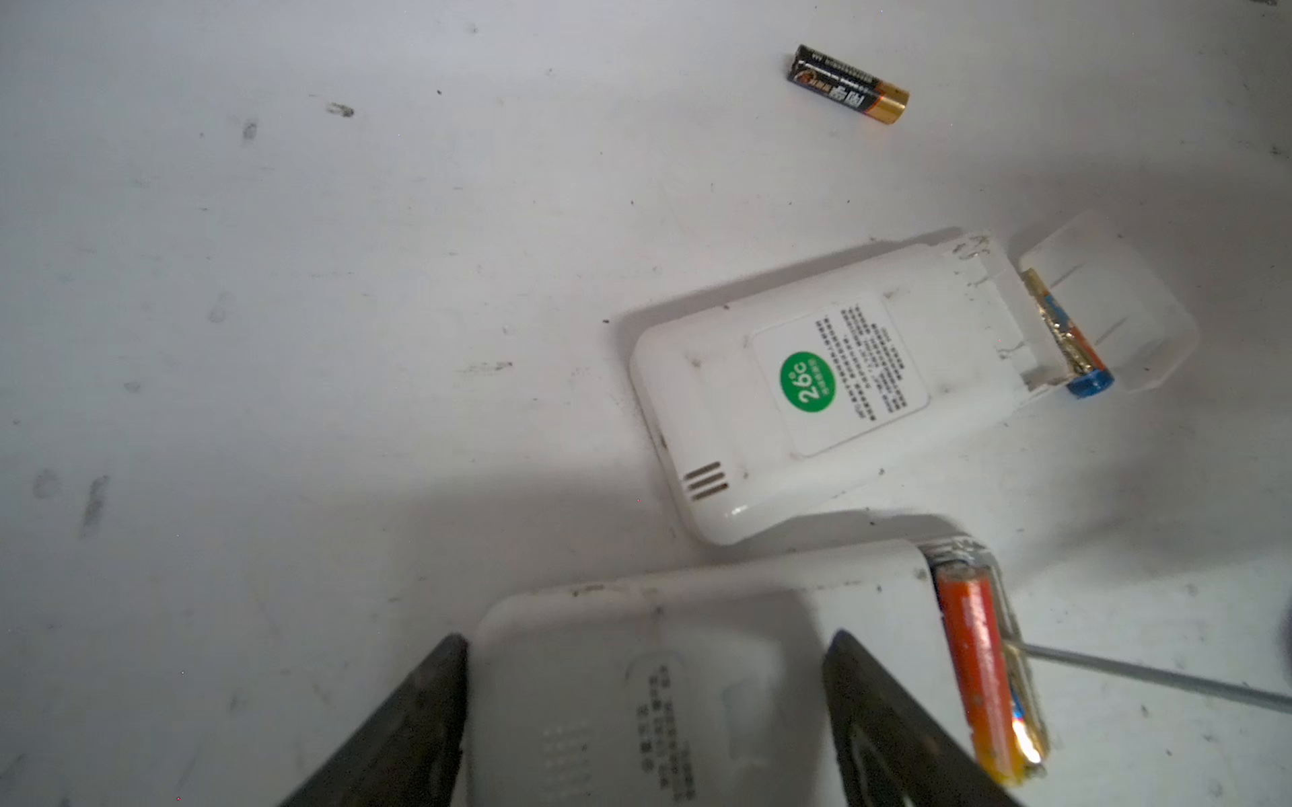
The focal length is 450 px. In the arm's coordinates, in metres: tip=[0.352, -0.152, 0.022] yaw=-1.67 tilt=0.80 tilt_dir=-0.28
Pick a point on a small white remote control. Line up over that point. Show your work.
Small white remote control: at (698, 664)
Where the gripper would land: (639, 656)
Error right in the picture ≈ 0.012 m
Error up in the picture ≈ -0.002 m
Picture right, in the arm's axes = (cos(yaw), sin(yaw)) = (cos(-1.67), sin(-1.67)) = (-0.099, -0.995)
Picture up, in the arm's axes = (-sin(yaw), cos(yaw)) = (0.995, -0.099)
Move = error right · picture right + error up · picture up = 0.012 · (-0.099, -0.995) + (-0.002) · (0.995, -0.099) = (-0.003, -0.012) m
Target = tip + move = (0.352, -0.152) + (-0.003, -0.012) = (0.349, -0.164) m
Distance to move = √((-0.003)² + (-0.012)²) = 0.012 m
Lined up to begin with (within 0.02 m)? 0.012 < 0.02, so yes
